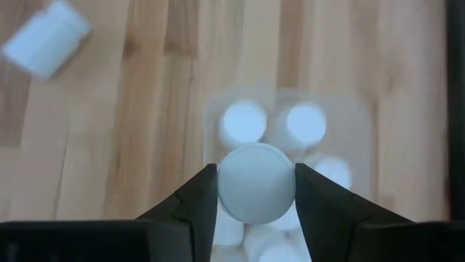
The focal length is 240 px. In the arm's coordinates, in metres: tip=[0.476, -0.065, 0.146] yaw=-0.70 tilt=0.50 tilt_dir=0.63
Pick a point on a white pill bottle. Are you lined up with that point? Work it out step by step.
White pill bottle: pixel (256, 183)
Going straight down, the gripper lands at: (256, 172)
Gap right in the image ≈ -0.002 m
Gap up in the image ≈ -0.004 m
Image right, in the arm's axes = (cos(yaw), sin(yaw)) = (cos(-0.70), sin(-0.70)) = (0.765, -0.644)
Image up, in the arm's axes = (-sin(yaw), cos(yaw)) = (0.644, 0.765)
Move = gap right * image right + gap up * image up = -0.002 * (0.765, -0.644) + (-0.004) * (0.644, 0.765) = (-0.004, -0.002) m
New position = tip + move = (0.476, -0.065) + (-0.004, -0.002) = (0.472, -0.067) m
Length of the move = sqrt((-0.004)^2 + (-0.002)^2) = 0.004 m
Lined up (within 0.02 m)? 0.004 < 0.02, so yes
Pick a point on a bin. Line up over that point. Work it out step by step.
Bin: pixel (364, 116)
Going straight down, the gripper lands at: (256, 172)
Gap right in the image ≈ 0.168 m
Gap up in the image ≈ 0.061 m
Image right, in the arm's axes = (cos(yaw), sin(yaw)) = (cos(-0.70), sin(-0.70)) = (0.765, -0.644)
Image up, in the arm's axes = (-sin(yaw), cos(yaw)) = (0.644, 0.765)
Move = gap right * image right + gap up * image up = 0.168 * (0.765, -0.644) + 0.061 * (0.644, 0.765) = (0.168, -0.062) m
New position = tip + move = (0.476, -0.065) + (0.168, -0.062) = (0.644, -0.127) m
Length of the move = sqrt(0.168^2 + (-0.062)^2) = 0.179 m
Already lined up (within 0.02 m)? 0.179 >= 0.02, so no
